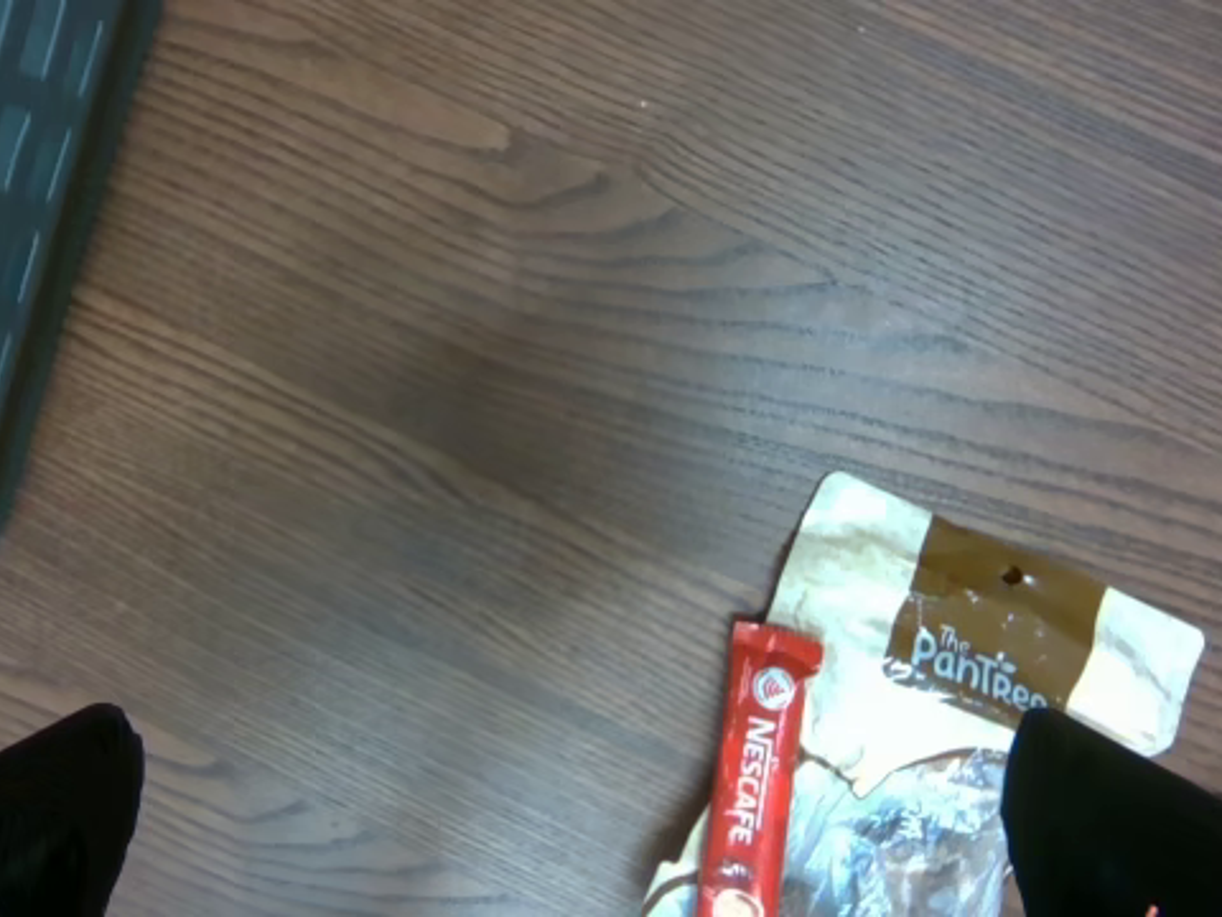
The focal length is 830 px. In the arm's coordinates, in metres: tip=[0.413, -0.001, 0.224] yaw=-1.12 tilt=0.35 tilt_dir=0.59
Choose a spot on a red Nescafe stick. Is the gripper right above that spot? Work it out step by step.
Red Nescafe stick: at (772, 653)
Spot straight below the gripper: (593, 484)
Error right in the picture: about 0.068 m
Error up in the picture: about -0.061 m
Picture right, in the arm's axes = (cos(yaw), sin(yaw)) = (cos(-1.12), sin(-1.12)) = (0.436, -0.900)
Picture up, in the arm's axes = (-sin(yaw), cos(yaw)) = (0.900, 0.436)
Move = error right * picture right + error up * picture up = 0.068 * (0.436, -0.900) + (-0.061) * (0.900, 0.436) = (-0.025, -0.088) m
Goal = tip + move = (0.413, -0.001) + (-0.025, -0.088) = (0.388, -0.089) m
Distance to move = sqrt((-0.025)^2 + (-0.088)^2) = 0.091 m
Lined up (within 0.02 m)? 0.091 >= 0.02, so no
